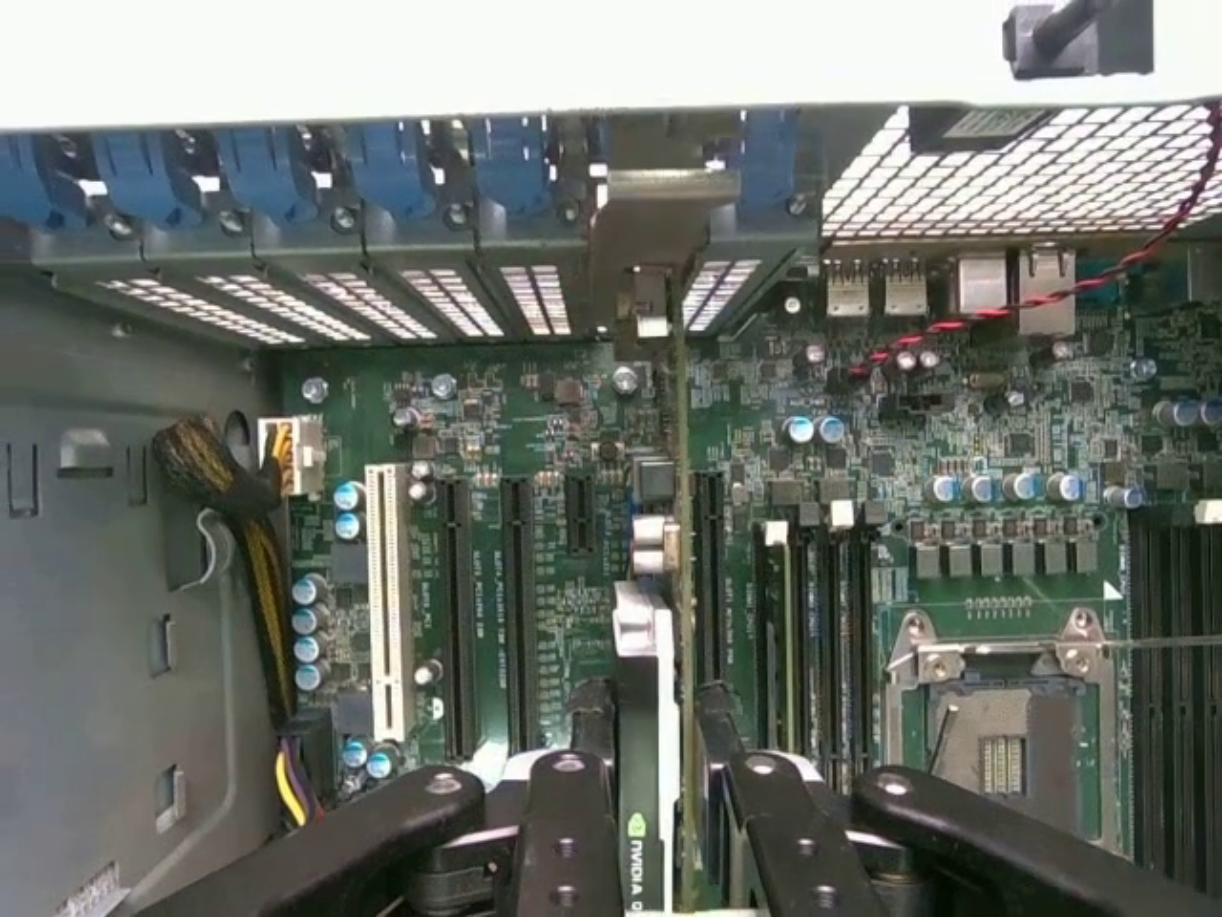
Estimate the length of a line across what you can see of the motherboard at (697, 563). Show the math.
True size ~ 29.3 cm
Endpoints: (293, 563), (1186, 563)
Apparent size = 1186 - 293 = 893 px
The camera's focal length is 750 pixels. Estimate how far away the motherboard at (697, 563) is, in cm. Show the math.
Distance from the camera = focal length * true size / apparent size = 750 * 29.3 / 893 = 24.6 cm
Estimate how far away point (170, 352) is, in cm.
19.3
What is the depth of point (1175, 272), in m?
0.229
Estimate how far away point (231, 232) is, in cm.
13.5
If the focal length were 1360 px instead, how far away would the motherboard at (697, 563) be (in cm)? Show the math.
Distance from the camera = focal length * true size / apparent size = 1360 * 29.3 / 893 = 44.6 cm
